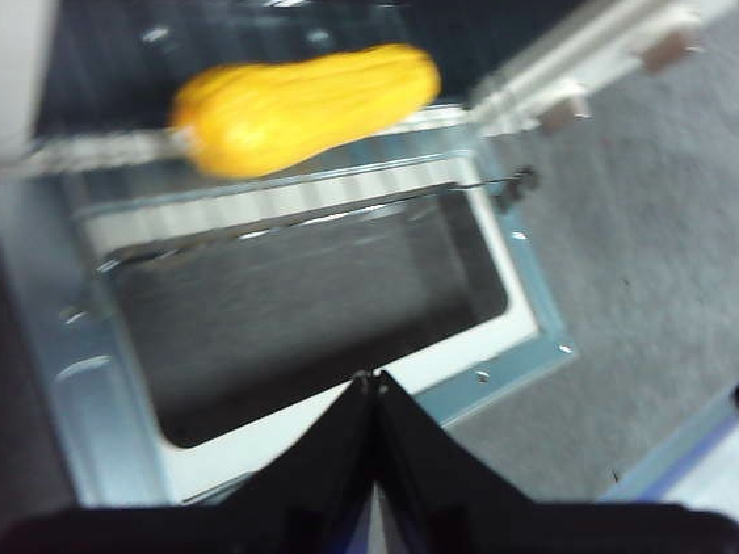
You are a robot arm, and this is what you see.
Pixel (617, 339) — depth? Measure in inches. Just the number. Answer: 19.2
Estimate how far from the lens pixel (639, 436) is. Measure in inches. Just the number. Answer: 18.6
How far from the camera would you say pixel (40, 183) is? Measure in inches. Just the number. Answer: 10.8
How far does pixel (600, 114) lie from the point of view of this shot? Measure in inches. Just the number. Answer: 21.8
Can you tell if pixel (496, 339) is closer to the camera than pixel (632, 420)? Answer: Yes
